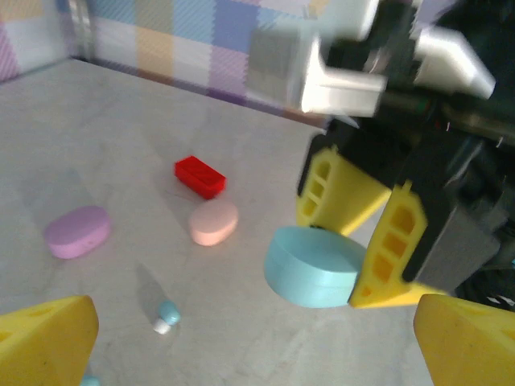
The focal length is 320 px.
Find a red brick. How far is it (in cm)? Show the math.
Location: (199, 176)
Opposite edges: (176, 162), (221, 192)
Size in pixels = sqrt((221 - 176)^2 + (192 - 162)^2) = 54 px
Real size ≈ 7.1 cm
Distance = focal length * real size / size in pixels = 320 * 7.1 / 54 = 42.1 cm
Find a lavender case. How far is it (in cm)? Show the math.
Location: (77, 232)
Opposite edges: (69, 212), (88, 251)
Size in pixels = sqrt((88 - 69)^2 + (251 - 212)^2) = 43 px
Real size ≈ 4.3 cm
Distance = focal length * real size / size in pixels = 320 * 4.3 / 43 = 32.0 cm
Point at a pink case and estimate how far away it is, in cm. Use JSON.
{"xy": [213, 222], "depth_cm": 33.6}
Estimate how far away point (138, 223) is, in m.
0.347
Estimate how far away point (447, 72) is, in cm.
11.4
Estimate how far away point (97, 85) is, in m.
0.588
